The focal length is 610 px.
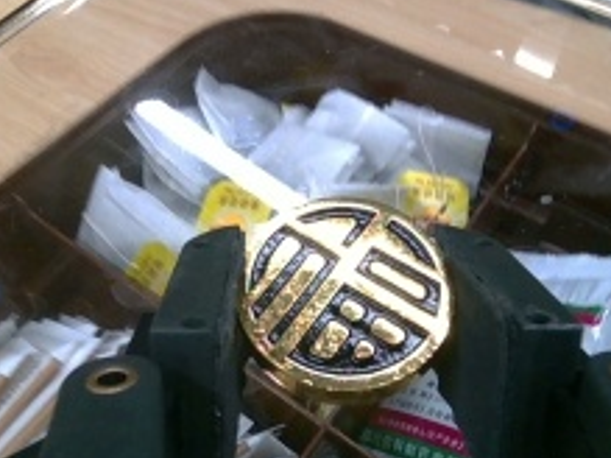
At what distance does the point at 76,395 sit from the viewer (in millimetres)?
64

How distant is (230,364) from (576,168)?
0.168m

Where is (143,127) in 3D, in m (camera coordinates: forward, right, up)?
(0.217, -0.059, 0.037)

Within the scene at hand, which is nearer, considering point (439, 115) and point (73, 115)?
point (439, 115)

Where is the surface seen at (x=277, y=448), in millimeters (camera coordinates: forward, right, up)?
(147, -7, -53)

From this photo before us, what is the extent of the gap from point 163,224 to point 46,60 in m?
0.185

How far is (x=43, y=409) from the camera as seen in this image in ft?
0.569

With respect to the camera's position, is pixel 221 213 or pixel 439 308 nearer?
pixel 439 308

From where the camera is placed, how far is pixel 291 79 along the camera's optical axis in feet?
0.816

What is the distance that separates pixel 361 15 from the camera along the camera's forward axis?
0.342 meters

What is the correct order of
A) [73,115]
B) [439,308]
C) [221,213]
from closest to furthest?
[439,308], [221,213], [73,115]

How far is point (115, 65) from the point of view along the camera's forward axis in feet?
1.056

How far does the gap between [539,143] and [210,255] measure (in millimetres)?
155

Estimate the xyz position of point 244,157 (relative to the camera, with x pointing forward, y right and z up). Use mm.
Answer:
(219, -22, 26)

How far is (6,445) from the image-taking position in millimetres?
166

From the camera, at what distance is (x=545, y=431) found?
75mm

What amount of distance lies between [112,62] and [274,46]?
0.123 meters

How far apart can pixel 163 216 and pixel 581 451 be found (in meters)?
0.153

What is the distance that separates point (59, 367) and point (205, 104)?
109mm

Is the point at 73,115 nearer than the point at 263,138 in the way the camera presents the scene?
No

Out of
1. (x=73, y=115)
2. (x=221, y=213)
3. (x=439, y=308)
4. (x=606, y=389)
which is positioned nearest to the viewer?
(x=606, y=389)

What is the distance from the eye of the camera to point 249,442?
0.484ft

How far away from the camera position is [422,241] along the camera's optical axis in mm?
94
